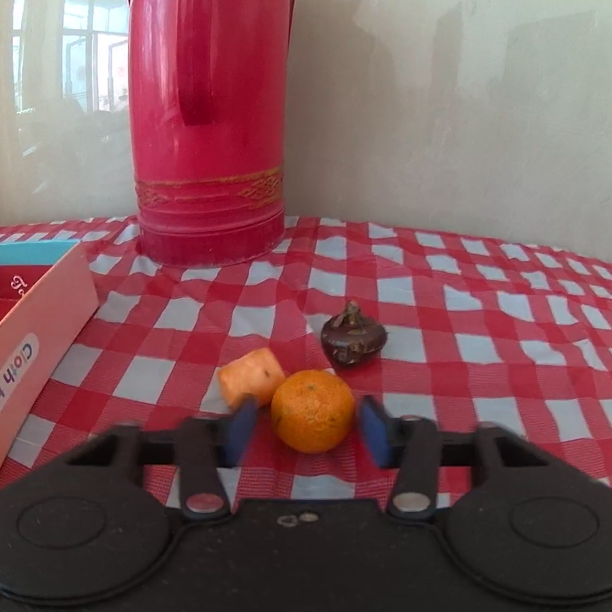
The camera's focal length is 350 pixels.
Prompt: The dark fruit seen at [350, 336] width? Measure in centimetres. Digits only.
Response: 3.4

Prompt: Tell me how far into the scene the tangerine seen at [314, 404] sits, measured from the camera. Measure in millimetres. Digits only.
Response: 144

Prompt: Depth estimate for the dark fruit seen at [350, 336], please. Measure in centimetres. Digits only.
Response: 19.9

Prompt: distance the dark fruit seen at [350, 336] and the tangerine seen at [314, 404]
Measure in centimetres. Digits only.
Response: 6.5

